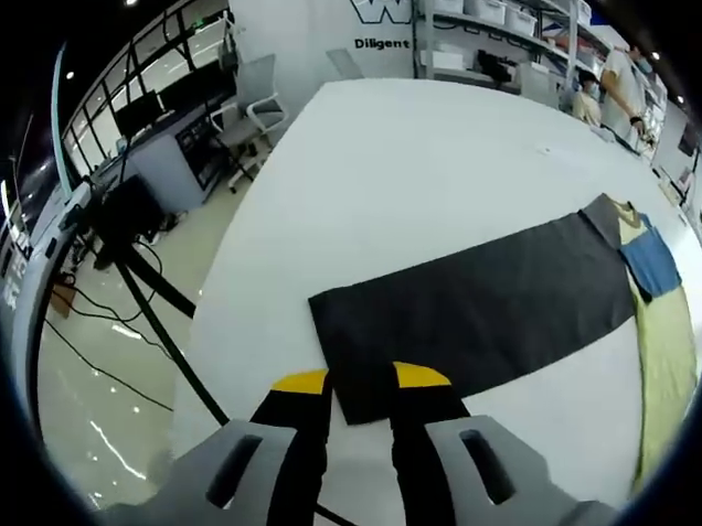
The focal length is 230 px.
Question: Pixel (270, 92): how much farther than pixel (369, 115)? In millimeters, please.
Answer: 883

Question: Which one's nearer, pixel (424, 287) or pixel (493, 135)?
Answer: pixel (424, 287)

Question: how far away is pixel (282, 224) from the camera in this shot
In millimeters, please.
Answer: 213

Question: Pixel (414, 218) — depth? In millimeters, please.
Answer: 198

